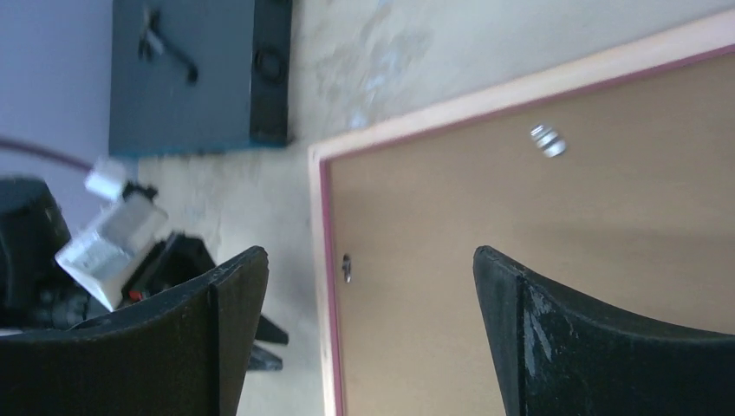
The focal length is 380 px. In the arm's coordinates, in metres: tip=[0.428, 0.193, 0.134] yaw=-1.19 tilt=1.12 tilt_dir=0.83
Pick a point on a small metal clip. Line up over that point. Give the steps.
Small metal clip: pixel (345, 257)
Spot straight below the gripper: (499, 245)
Offset right in the image ≈ -0.138 m
Offset up in the image ≈ -0.015 m
Image right, in the arm's axes = (cos(yaw), sin(yaw)) = (cos(-1.19), sin(-1.19)) = (0.372, -0.928)
Image up, in the arm's axes = (-sin(yaw), cos(yaw)) = (0.928, 0.372)
Move = offset right * image right + offset up * image up = -0.138 * (0.372, -0.928) + (-0.015) * (0.928, 0.372) = (-0.065, 0.122) m
New position = tip + move = (0.428, 0.193) + (-0.065, 0.122) = (0.363, 0.315) m
Length of the move = sqrt((-0.065)^2 + 0.122^2) = 0.138 m
Lined up before moving (within 0.02 m)? 0.138 >= 0.02, so no
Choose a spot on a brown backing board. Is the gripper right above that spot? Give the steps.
Brown backing board: pixel (608, 214)
Spot straight below the gripper: (499, 245)
Offset right in the image ≈ 0.061 m
Offset up in the image ≈ 0.018 m
Image right, in the arm's axes = (cos(yaw), sin(yaw)) = (cos(-1.19), sin(-1.19)) = (0.372, -0.928)
Image up, in the arm's axes = (-sin(yaw), cos(yaw)) = (0.928, 0.372)
Move = offset right * image right + offset up * image up = 0.061 * (0.372, -0.928) + 0.018 * (0.928, 0.372) = (0.039, -0.050) m
New position = tip + move = (0.428, 0.193) + (0.039, -0.050) = (0.467, 0.143) m
Length of the move = sqrt(0.039^2 + (-0.050)^2) = 0.063 m
Lined up (within 0.02 m)? 0.063 >= 0.02, so no
